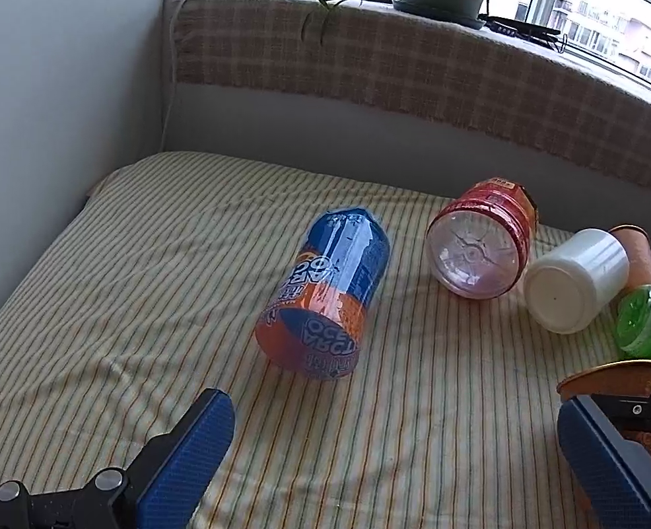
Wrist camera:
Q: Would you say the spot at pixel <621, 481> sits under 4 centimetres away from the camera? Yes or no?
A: No
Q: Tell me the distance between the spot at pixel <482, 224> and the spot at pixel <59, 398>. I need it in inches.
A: Around 13 inches.
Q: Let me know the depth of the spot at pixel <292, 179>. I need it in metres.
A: The depth is 0.45 metres.
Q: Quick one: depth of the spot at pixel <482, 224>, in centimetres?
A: It's roughly 29 centimetres from the lens.
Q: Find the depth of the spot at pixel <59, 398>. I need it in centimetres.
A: Roughly 21 centimetres.
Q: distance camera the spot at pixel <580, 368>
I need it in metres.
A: 0.27 metres from the camera.
